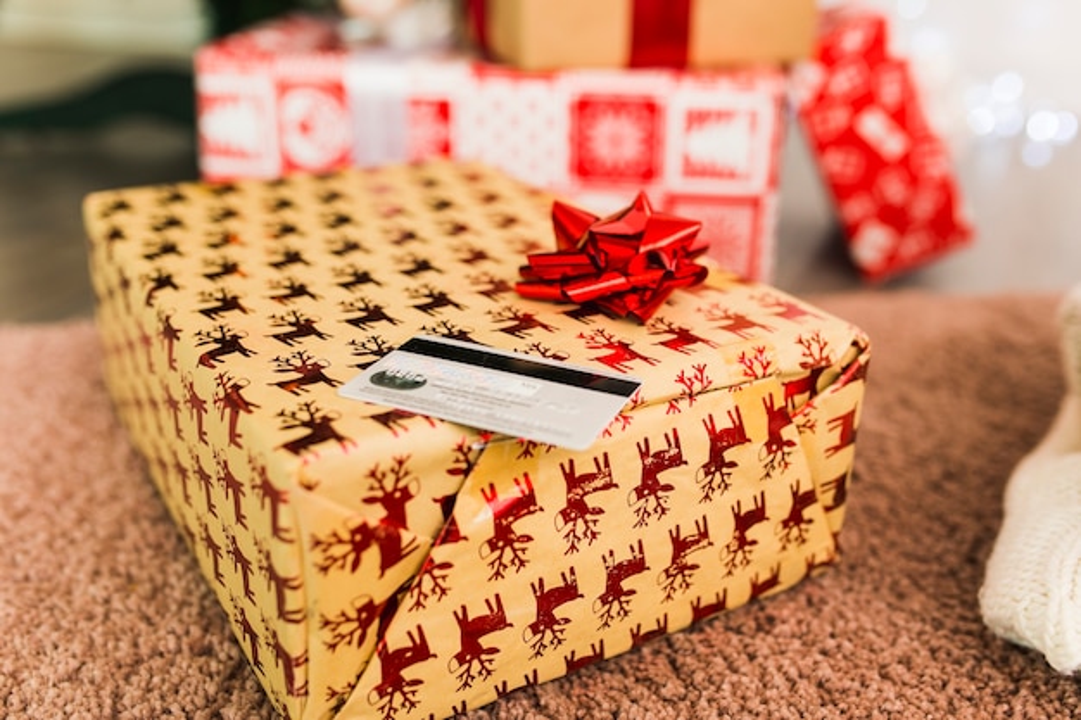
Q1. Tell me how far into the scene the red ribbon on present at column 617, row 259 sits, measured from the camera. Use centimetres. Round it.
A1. 58 centimetres

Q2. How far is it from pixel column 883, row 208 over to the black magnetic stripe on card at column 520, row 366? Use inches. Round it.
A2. 19 inches

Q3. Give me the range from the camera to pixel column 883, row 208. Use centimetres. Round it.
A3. 96 centimetres

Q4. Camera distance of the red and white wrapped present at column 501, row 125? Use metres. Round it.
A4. 0.86 metres

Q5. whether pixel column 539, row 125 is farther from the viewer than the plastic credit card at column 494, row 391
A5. yes

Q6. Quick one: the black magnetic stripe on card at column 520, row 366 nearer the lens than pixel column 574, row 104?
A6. yes

